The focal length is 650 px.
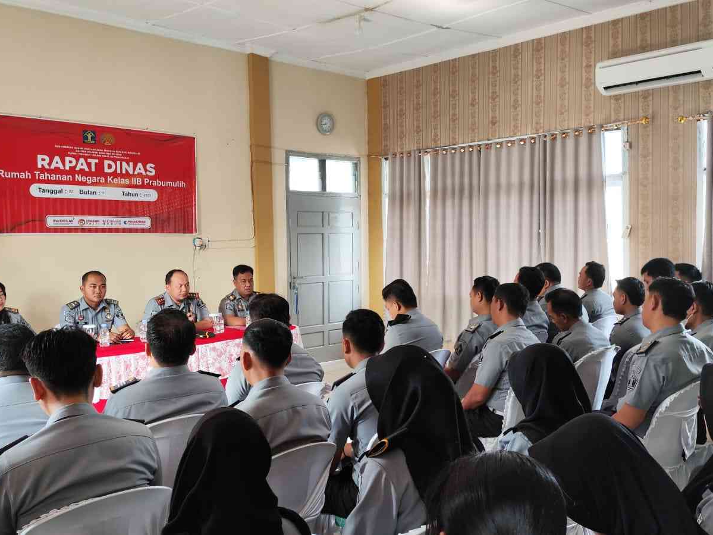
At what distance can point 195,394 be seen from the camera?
2.43 meters

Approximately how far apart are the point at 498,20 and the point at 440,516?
5.63m

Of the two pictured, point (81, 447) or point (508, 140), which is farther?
point (508, 140)

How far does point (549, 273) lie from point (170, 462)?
12.7 ft

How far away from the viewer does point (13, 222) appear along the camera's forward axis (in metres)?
5.11

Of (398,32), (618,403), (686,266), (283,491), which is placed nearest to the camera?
(283,491)

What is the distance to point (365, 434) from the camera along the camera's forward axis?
8.08ft

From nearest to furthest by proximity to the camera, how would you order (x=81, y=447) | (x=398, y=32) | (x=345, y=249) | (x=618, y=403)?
(x=81, y=447), (x=618, y=403), (x=398, y=32), (x=345, y=249)

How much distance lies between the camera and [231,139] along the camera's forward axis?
650 cm

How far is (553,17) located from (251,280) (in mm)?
3511

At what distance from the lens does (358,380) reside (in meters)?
2.46

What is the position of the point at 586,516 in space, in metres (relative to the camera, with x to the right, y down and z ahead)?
(0.50, 0.54, 1.42)

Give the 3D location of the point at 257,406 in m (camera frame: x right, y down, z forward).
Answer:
(-0.32, 0.44, 2.10)

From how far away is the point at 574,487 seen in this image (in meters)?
1.43

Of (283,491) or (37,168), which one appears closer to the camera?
(283,491)

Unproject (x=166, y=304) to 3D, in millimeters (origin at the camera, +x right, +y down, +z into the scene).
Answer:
(-1529, 301, 5257)

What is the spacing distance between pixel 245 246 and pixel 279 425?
4.63 meters

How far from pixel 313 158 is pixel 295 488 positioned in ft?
18.0

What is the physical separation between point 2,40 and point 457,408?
479 cm

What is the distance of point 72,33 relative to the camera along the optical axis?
541 cm

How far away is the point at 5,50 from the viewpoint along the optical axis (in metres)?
5.05

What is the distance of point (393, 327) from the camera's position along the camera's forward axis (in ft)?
12.6

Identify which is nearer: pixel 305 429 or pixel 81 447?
pixel 81 447
